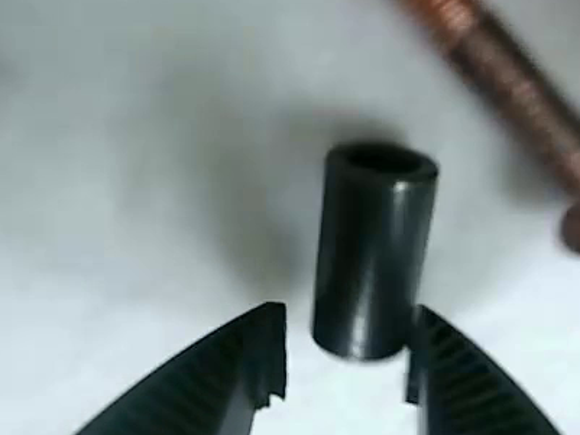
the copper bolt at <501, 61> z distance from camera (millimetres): 93
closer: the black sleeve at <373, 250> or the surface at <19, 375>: black sleeve at <373, 250>
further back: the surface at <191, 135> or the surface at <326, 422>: surface at <326, 422>
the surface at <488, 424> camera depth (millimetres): 93
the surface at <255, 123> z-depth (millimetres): 110
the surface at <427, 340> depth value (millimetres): 113
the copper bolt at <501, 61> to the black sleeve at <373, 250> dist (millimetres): 33
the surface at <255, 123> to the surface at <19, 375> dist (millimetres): 73
